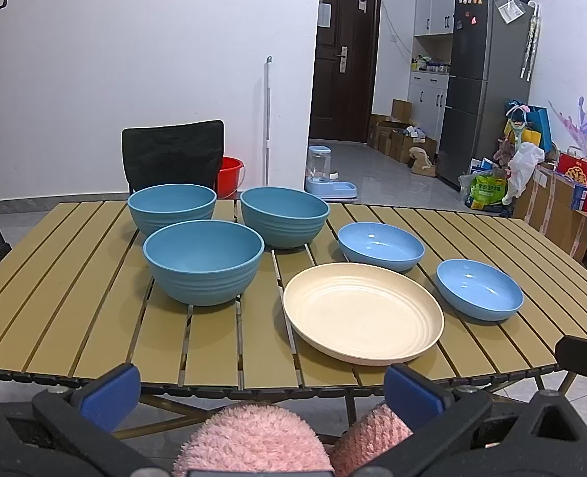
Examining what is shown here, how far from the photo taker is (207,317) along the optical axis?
0.440m

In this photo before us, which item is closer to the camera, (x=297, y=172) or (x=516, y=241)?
(x=516, y=241)

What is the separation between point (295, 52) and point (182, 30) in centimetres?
58.3

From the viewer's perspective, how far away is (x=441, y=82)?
3459 mm

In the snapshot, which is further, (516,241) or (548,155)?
(548,155)

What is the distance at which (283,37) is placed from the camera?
1778 mm

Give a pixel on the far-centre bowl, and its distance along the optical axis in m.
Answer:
[283, 218], 0.562 m

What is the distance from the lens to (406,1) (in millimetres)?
3696

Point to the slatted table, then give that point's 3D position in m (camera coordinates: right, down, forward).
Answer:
(60,300), at (-0.309, 0.077, 0.437)

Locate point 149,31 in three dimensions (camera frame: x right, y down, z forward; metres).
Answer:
(-0.703, -1.073, 1.656)

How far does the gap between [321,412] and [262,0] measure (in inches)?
72.63

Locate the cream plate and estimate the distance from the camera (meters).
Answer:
(362, 318), 0.450 meters

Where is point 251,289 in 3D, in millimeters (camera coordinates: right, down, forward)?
(-56, 67, 506)

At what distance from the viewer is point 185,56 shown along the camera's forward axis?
1.745 m

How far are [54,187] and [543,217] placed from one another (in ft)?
9.326

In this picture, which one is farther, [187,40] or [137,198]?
[187,40]

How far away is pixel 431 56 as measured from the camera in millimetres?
3838

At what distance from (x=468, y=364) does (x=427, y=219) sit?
1.536 ft

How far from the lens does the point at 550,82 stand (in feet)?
7.621

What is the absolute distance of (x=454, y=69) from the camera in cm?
284.9
